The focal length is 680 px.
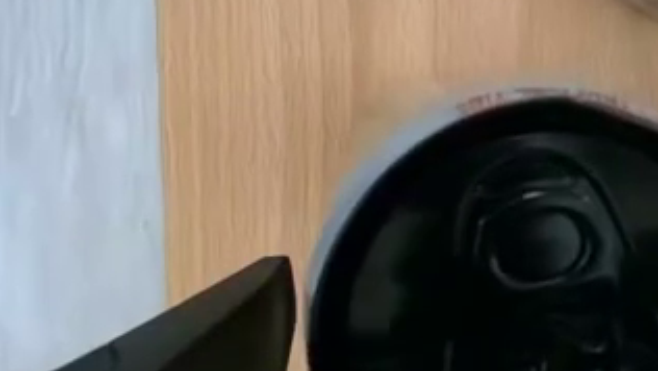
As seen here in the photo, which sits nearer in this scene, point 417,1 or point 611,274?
point 611,274

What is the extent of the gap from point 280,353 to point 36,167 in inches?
8.33

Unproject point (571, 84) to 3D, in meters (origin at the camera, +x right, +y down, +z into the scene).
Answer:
(0.083, -0.035, 0.222)

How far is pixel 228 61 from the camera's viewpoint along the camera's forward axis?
0.227m

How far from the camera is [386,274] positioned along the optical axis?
8.4 centimetres

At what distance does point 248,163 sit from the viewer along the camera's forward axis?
233 mm

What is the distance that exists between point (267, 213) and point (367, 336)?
0.154 m

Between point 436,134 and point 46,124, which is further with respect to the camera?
point 46,124

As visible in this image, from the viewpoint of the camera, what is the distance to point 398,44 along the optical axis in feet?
0.734

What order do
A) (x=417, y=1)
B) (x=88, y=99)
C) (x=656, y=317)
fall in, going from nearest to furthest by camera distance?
(x=656, y=317)
(x=417, y=1)
(x=88, y=99)

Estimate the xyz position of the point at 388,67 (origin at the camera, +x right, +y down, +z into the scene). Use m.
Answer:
(0.020, -0.039, 0.225)

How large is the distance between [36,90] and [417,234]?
234mm

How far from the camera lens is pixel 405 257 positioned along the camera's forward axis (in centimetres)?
8.4

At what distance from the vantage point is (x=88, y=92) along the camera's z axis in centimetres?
27.9

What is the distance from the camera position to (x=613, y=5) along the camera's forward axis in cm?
21.8

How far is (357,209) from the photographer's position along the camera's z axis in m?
0.084

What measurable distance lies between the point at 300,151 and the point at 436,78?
51mm
